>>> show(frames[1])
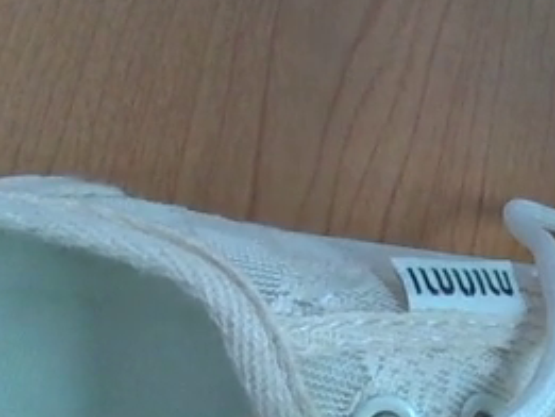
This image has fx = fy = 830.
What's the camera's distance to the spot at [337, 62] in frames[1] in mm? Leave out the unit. 213
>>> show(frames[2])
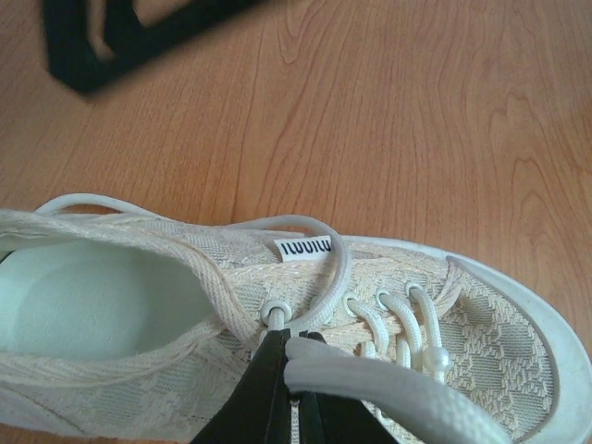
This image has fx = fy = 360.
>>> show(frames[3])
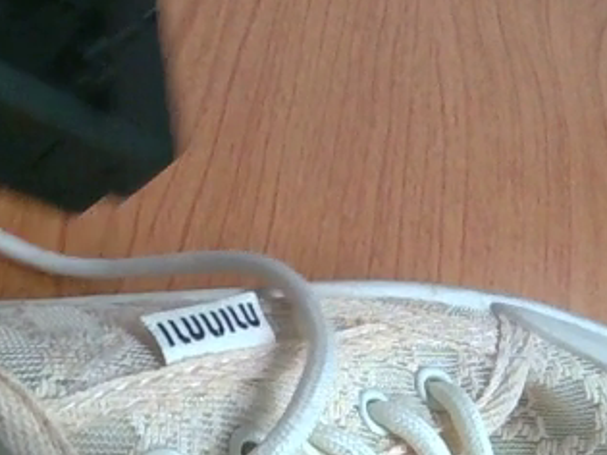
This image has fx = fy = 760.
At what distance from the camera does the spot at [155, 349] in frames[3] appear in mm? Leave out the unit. 118
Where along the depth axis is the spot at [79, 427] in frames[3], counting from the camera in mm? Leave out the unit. 105
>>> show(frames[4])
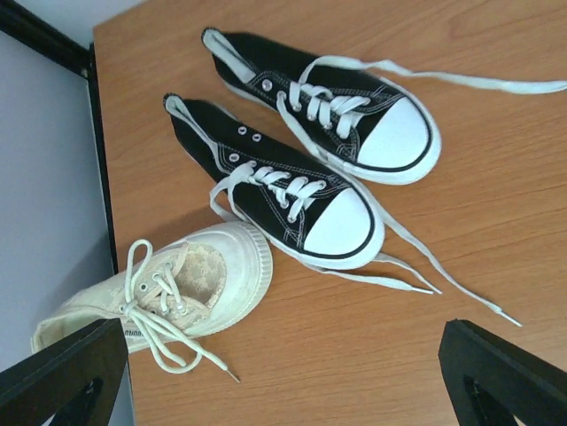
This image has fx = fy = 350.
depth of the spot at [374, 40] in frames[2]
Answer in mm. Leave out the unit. 270
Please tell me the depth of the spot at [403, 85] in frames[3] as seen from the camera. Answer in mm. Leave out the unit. 246
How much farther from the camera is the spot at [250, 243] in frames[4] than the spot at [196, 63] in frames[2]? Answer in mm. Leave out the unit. 92
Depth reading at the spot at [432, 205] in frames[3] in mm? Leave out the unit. 231
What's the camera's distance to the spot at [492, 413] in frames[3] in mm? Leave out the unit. 151
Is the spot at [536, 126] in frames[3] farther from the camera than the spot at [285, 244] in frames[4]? nope
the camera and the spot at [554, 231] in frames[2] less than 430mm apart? yep
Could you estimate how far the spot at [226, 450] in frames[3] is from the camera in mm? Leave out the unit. 114
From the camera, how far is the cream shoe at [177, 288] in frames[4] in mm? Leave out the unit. 326
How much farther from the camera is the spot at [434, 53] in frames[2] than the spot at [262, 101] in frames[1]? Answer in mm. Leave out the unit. 73
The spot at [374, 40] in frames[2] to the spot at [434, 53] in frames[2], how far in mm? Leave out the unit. 50
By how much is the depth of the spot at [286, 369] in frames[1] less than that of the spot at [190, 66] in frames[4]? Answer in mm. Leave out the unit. 315
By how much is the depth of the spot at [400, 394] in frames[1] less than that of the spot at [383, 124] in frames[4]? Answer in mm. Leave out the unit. 185
